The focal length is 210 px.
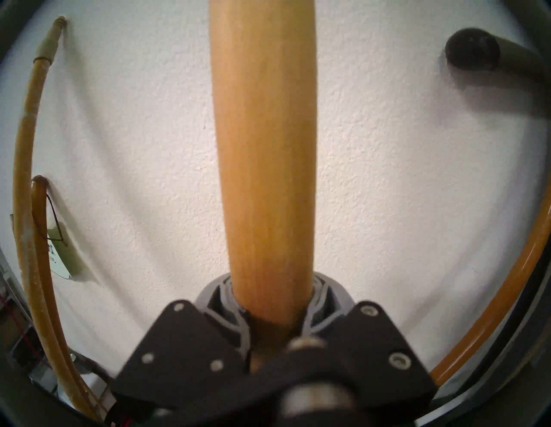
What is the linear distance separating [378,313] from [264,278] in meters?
0.045

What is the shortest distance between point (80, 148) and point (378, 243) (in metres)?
0.400

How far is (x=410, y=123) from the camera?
181 mm

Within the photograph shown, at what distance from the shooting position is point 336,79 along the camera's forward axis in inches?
6.89

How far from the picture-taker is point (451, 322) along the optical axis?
28.8cm

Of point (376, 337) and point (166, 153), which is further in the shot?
point (166, 153)

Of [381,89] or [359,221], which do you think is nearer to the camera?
[381,89]

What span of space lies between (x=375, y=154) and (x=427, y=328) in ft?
1.030

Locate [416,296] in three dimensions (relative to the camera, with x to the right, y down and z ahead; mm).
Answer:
(204, 123, 270)

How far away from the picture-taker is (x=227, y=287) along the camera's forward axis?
0.095m

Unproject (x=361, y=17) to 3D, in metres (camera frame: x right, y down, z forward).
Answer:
(0.076, -0.165, 0.148)

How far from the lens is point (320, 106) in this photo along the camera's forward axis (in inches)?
7.36

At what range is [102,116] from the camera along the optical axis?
0.214 metres

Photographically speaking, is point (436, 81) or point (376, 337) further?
point (436, 81)

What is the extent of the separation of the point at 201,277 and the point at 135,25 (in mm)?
323

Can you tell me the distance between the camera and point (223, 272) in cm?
29.2

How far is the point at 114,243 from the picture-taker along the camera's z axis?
0.985ft

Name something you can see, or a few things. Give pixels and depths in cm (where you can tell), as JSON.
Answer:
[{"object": "thinner paint-flecked stick", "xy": [30, 118]}, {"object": "thick yellow-tan dowel", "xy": [262, 148], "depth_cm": 6.0}]
